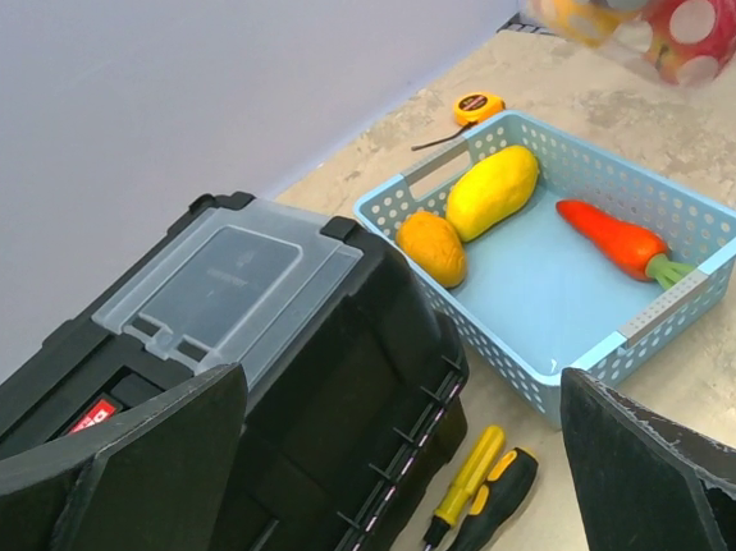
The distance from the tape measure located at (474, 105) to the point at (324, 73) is 209 millimetres.
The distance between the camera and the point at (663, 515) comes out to 79 millimetres.
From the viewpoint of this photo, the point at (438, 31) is 859 millimetres away.
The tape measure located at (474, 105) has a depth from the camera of 735 millimetres.
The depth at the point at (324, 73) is 769 millimetres.
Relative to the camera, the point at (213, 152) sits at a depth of 718 millimetres.
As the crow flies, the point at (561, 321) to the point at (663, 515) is 415 millimetres.
